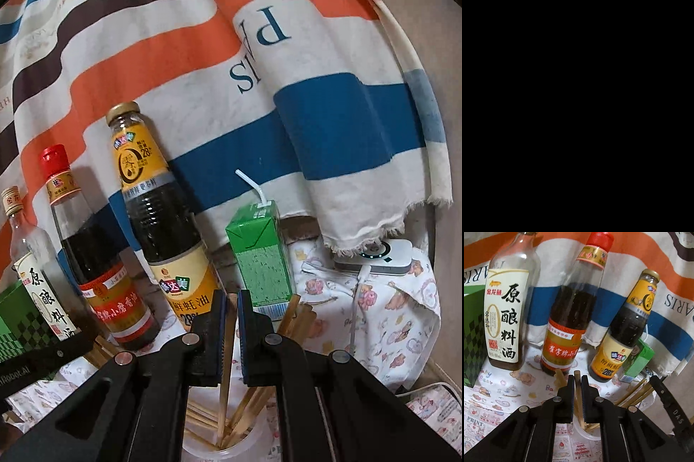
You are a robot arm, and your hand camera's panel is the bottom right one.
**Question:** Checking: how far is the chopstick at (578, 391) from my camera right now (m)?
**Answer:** The depth is 0.125 m.

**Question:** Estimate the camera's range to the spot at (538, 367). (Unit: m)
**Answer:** 0.196 m from the camera.

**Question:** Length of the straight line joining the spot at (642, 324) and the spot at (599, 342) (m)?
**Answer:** It comes to 0.092 m.

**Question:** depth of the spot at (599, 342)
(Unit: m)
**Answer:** 0.214 m from the camera.

